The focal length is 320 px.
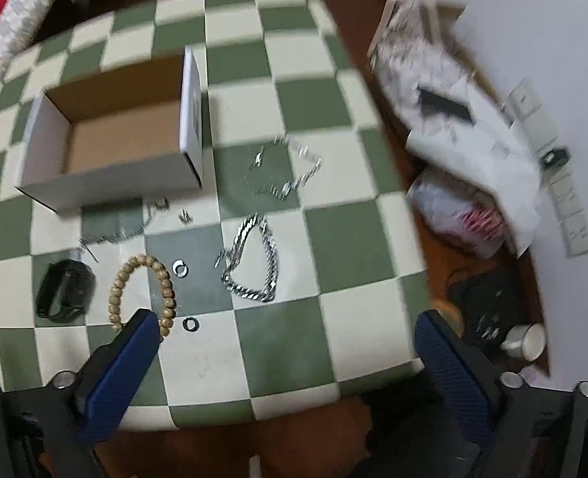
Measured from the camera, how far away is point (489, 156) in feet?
1.739

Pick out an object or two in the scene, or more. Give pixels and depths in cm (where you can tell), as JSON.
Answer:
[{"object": "black wristband", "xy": [64, 288], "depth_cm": 22.0}, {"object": "thinner silver chain", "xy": [289, 169]}, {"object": "tan wooden bead bracelet", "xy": [143, 293]}, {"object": "low worktop", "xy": [330, 244], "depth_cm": 27.4}]

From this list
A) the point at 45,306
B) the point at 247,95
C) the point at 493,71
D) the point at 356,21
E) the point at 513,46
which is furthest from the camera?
the point at 356,21

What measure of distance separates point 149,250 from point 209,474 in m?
0.607

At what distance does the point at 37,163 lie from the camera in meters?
0.226

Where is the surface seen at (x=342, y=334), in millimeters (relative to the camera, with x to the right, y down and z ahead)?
(41, 80, 256)

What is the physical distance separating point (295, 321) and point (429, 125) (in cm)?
54.5

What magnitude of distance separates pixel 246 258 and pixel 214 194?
0.066 meters

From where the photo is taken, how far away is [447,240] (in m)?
0.684

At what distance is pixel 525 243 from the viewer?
0.561 m

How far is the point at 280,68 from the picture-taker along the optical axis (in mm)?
317

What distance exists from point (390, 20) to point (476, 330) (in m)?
0.765

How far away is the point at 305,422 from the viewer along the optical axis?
60.4 centimetres

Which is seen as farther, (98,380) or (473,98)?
(473,98)

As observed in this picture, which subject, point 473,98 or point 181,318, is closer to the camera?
point 181,318

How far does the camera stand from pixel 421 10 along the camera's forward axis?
1.829 feet

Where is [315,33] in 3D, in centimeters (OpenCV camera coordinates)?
(2.9, -25.6, 33.5)

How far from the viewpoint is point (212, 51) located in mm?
319
